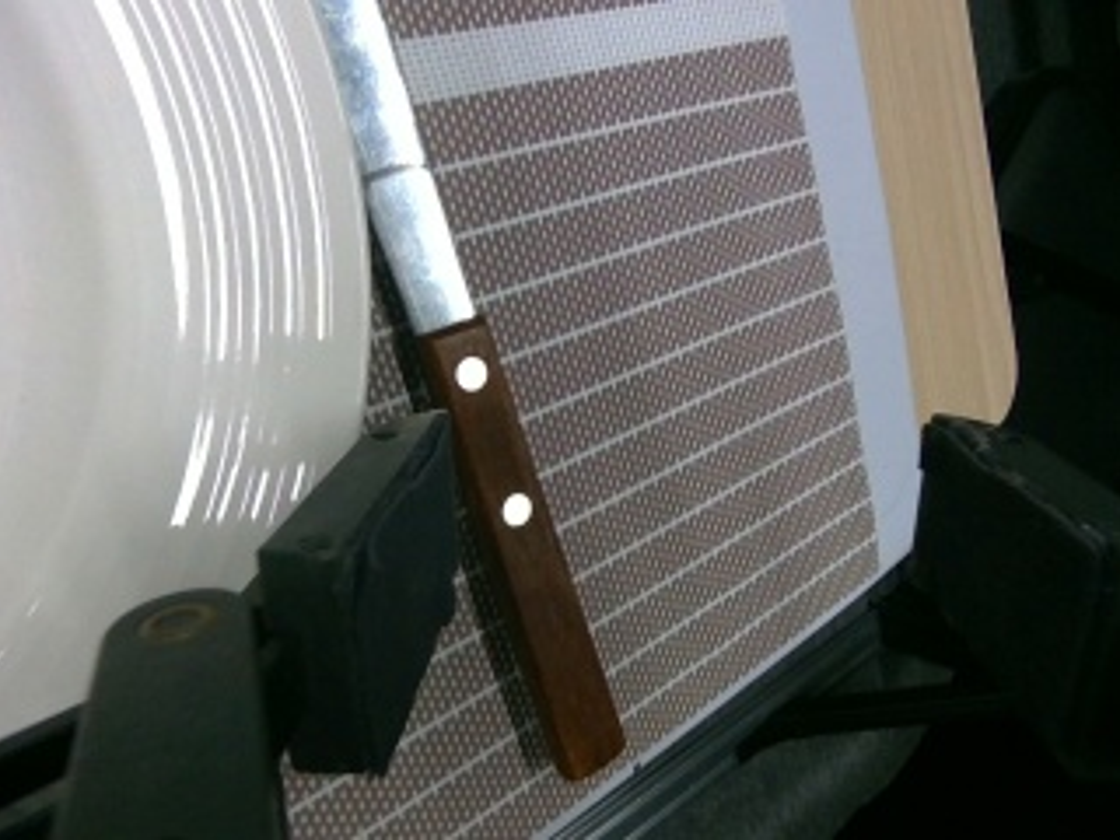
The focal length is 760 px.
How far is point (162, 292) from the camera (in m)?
0.093
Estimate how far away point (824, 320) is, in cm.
20.3
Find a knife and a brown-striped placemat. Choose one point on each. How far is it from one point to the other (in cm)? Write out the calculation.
Knife: at (554, 645), depth: about 15.3 cm
Brown-striped placemat: at (610, 113), depth: about 16.1 cm
Difference in the image plane: about 11.1 cm
Depth difference = 16.1 - 15.3 = 0.8 cm
Straight-line distance = sqrt(difference in the image plane^2 + depth difference^2) = sqrt(11.1^2 + 0.8^2) = 11.1 cm
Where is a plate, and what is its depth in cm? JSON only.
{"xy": [124, 271], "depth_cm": 9.2}
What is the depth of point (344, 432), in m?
0.100
